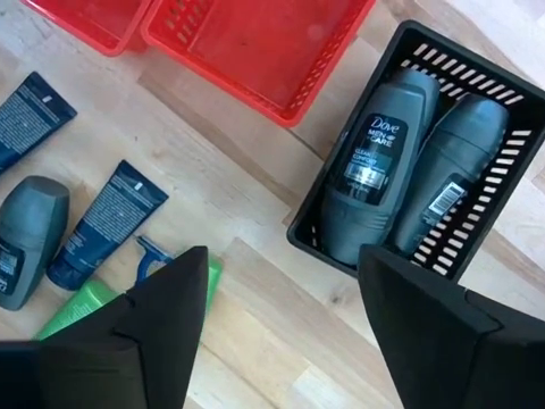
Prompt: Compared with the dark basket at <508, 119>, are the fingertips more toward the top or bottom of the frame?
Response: bottom

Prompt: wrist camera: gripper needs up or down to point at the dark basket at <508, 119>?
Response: up

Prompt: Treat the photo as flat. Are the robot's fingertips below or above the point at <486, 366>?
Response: above

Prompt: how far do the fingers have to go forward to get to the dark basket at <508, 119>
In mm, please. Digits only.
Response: 144

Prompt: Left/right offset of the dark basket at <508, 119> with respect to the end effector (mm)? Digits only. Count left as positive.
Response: -152

